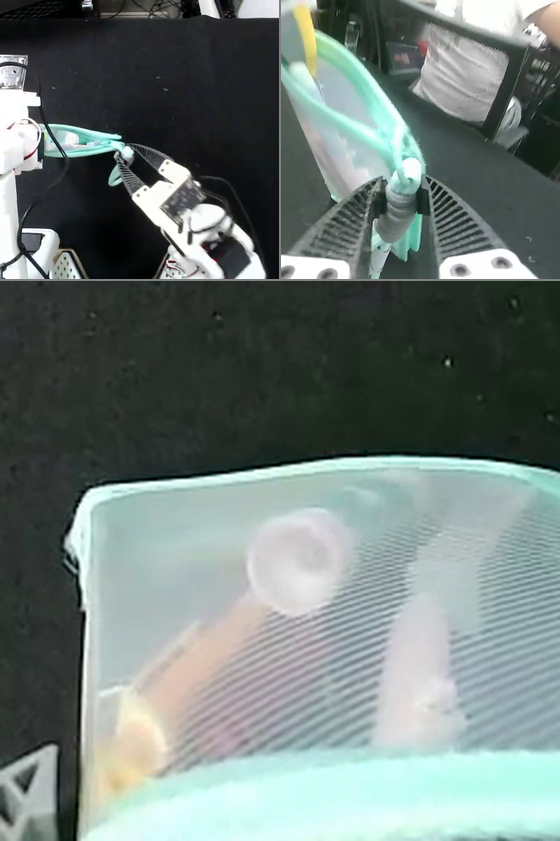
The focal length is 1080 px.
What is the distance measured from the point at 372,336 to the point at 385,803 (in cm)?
22.1

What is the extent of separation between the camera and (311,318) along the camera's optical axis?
0.298 m

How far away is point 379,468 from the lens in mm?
294

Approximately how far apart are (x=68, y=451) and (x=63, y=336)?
0.101 ft

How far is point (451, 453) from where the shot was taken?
0.302 metres

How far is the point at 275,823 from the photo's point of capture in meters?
0.095

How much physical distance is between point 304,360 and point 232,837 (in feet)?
0.712

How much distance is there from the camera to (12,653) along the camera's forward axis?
28.1cm

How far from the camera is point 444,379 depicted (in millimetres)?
303

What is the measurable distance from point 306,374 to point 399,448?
0.104 feet

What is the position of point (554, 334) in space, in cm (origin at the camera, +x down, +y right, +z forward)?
(-6.0, 7.2, 30.8)

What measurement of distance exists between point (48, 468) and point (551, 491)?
132mm

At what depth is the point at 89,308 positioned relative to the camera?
0.290 m

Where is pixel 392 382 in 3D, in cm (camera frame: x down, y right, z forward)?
(-4.8, 2.9, 30.0)

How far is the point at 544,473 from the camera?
11.93 inches

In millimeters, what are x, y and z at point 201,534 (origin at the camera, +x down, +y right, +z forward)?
(-6, -19, 259)

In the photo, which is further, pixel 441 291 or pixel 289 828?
pixel 441 291

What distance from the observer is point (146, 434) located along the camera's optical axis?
290 mm
